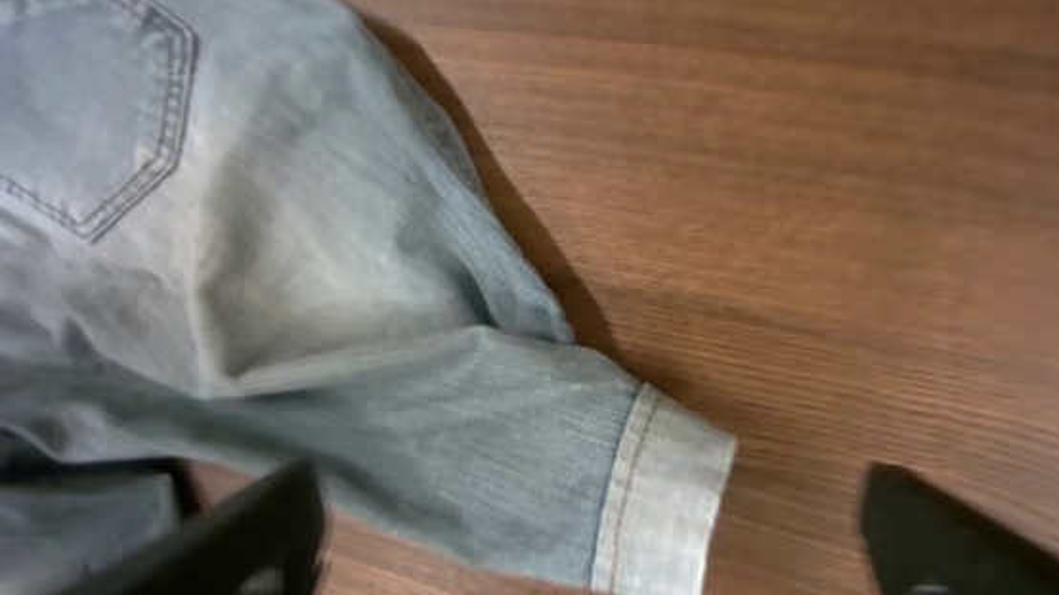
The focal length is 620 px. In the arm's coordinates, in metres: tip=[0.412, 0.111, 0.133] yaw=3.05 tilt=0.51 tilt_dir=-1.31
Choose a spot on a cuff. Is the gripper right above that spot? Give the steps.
Cuff: at (673, 454)
Where the gripper would land: (679, 374)
Gap right in the image ~ 0.001 m
Gap up in the image ~ -0.024 m
Image right, in the arm's axes = (cos(yaw), sin(yaw)) = (cos(3.05), sin(3.05)) = (-0.996, 0.091)
Image up, in the arm's axes = (-sin(yaw), cos(yaw)) = (-0.091, -0.996)
Move = gap right * image right + gap up * image up = 0.001 * (-0.996, 0.091) + (-0.024) * (-0.091, -0.996) = (0.001, 0.024) m
Target = tip + move = (0.412, 0.111) + (0.001, 0.024) = (0.413, 0.135) m
Length of the move = sqrt(0.001**2 + 0.024**2) = 0.024 m
Lined up (within 0.02 m)? 0.024 >= 0.02, so no
